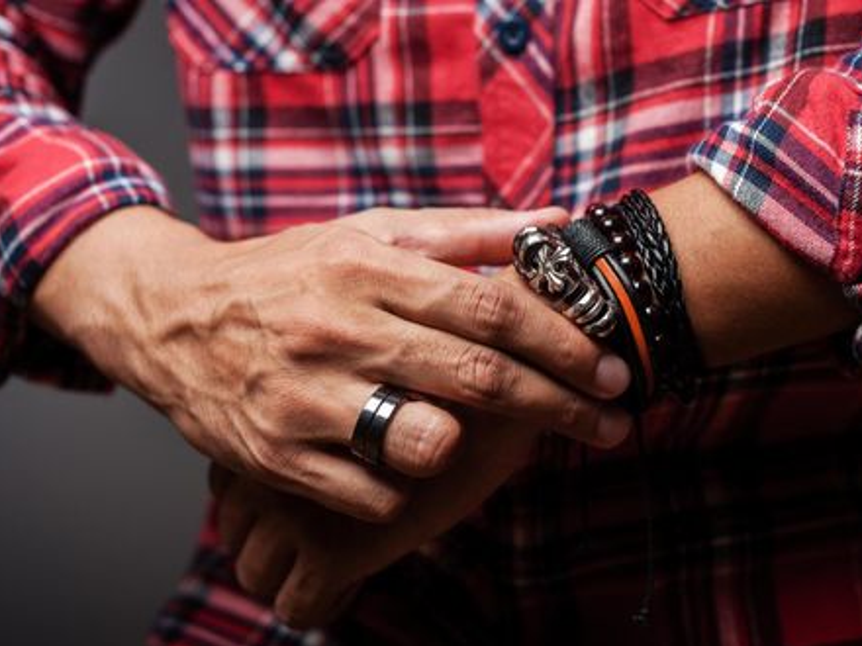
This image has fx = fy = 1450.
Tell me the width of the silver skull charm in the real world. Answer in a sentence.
From the image, the width of the silver skull charm is estimated at 1.4 cm.
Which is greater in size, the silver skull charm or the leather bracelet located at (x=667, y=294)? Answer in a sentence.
Setting the silver skull charm against the leather bracelet located at (x=667, y=294), the bigger one is the leather bracelet.
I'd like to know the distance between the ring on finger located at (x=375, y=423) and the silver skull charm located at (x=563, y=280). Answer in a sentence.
The distance of the ring on finger located at (x=375, y=423) from the silver skull charm located at (x=563, y=280) is about 6.8 cm.
